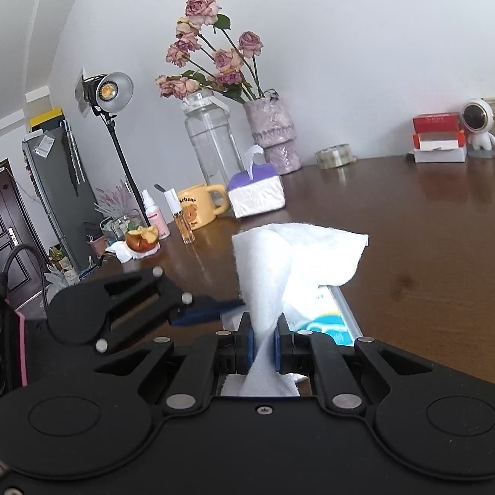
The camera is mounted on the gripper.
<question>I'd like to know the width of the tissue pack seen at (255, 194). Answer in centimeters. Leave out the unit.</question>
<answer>9.6</answer>
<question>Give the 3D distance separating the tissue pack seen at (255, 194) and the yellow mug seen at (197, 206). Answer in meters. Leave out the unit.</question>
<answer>0.136</answer>
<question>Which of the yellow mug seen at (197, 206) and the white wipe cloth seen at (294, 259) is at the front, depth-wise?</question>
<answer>white wipe cloth</answer>
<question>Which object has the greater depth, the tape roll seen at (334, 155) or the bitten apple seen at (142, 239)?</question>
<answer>tape roll</answer>
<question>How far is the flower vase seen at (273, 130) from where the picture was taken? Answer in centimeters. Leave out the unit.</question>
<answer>73.7</answer>
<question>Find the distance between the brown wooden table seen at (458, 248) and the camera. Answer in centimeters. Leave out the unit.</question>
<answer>23.7</answer>
